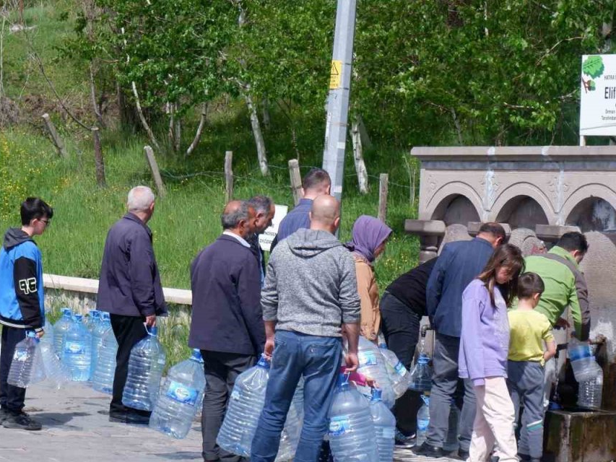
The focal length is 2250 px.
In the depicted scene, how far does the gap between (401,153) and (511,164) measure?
32093mm

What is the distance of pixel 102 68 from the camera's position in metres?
58.8

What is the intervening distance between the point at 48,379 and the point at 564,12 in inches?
678

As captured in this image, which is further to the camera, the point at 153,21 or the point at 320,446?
the point at 153,21

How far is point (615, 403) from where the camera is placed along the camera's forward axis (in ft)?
55.4

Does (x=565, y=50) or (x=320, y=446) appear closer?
(x=320, y=446)

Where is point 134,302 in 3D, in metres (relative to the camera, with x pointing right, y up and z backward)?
(-1.32, -0.54, -17.19)

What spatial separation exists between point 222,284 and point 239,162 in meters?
37.9

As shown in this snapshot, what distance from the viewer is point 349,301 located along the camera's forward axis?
12.4m

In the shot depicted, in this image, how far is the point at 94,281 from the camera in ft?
85.3

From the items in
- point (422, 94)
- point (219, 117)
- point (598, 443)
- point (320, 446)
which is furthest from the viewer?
point (219, 117)

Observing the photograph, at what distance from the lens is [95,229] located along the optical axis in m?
39.9

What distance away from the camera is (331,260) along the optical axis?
1243 cm

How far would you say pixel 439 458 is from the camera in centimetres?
1624

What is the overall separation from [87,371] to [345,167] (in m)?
31.8

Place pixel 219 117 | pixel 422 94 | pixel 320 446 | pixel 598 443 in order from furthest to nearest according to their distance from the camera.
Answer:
pixel 219 117 → pixel 422 94 → pixel 598 443 → pixel 320 446

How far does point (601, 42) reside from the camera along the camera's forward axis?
1466 inches

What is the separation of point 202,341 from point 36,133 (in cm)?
4755

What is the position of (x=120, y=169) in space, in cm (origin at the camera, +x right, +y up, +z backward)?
(-429, 141, -5140)

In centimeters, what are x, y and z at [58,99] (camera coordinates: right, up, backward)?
(-702, 371, -6331)

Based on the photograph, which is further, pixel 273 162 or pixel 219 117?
pixel 219 117

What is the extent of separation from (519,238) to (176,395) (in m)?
4.80

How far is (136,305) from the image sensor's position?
56.4 ft
